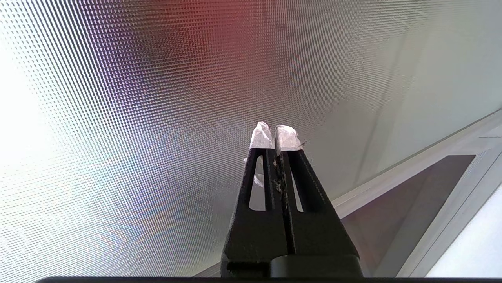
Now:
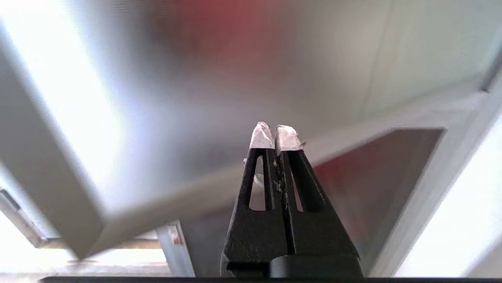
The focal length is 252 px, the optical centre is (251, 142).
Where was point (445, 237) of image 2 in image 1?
[467, 267]
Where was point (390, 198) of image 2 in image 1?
[404, 223]
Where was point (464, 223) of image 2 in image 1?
[491, 255]
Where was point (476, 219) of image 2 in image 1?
out of view
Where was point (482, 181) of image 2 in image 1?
out of view
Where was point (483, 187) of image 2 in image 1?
out of view
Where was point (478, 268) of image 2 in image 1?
out of view
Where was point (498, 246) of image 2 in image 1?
out of view
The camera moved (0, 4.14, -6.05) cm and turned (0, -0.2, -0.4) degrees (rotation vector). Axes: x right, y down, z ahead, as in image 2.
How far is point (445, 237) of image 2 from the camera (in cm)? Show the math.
Match in image 1: (467, 267)
Lens distortion: small
Corrected for the turn = (467, 267) rotated by (0, 0.2, 0.4) degrees = (468, 269)
Shift in y = 269 - 237 = 32 px
Pixels from centre = 269 - 142 = 127 px
Depth = (focal length * move down - pixels from centre * move ahead) / shift = (252 * 4.14 - 127 * (-6.05)) / 32 = (1043.28 - (-768.35)) / 32 = 1811.63 / 32 = 56.6 cm
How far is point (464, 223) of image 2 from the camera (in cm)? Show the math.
Match in image 1: (491, 255)
Lens distortion: small
Corrected for the turn = (491, 255) rotated by (0, 0.2, 0.4) degrees = (492, 257)
Shift in y = 257 - 223 = 34 px
Pixels from centre = 257 - 142 = 115 px
Depth = (focal length * move down - pixels from centre * move ahead) / shift = (252 * 4.14 - 115 * (-6.05)) / 34 = (1043.28 - (-695.75)) / 34 = 1739.03 / 34 = 51.1 cm
